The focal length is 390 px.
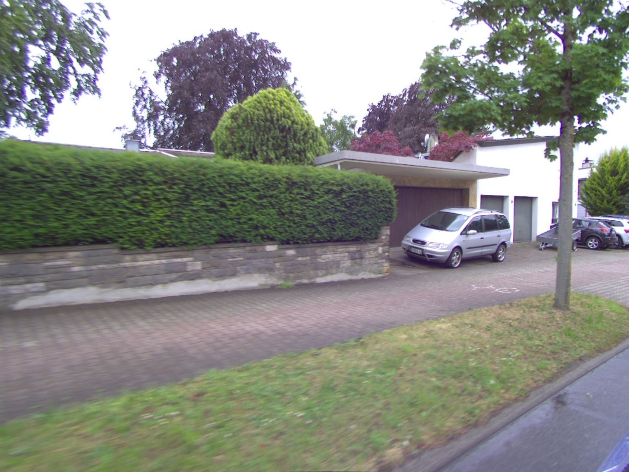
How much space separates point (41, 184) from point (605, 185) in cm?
3564

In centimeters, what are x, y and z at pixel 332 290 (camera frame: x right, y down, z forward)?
(35, 101, 756)

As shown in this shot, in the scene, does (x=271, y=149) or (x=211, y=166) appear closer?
(x=211, y=166)

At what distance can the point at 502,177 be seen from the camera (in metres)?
17.6

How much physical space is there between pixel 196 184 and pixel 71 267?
7.23 feet

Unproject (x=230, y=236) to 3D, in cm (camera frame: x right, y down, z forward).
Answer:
(-160, 0, 758)

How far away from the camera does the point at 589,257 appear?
49.1 ft

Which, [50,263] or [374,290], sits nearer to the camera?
[50,263]

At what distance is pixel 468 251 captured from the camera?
12081 millimetres

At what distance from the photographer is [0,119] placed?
64.5 feet

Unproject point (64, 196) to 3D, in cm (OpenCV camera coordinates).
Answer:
(-354, -54, 568)

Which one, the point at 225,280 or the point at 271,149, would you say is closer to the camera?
the point at 225,280

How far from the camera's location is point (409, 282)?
884 centimetres

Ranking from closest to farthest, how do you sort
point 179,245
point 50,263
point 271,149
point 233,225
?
point 50,263 < point 179,245 < point 233,225 < point 271,149

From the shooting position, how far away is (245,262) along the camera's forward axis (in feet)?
24.9

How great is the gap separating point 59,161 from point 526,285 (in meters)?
9.16

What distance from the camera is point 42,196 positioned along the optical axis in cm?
551

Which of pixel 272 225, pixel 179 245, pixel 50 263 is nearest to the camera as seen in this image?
pixel 50 263

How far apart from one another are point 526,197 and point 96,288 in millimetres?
19709

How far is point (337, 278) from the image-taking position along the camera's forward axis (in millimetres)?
8981

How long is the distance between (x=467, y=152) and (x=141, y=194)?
578 inches

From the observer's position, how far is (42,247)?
5.68m

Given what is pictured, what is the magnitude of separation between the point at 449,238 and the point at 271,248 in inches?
243
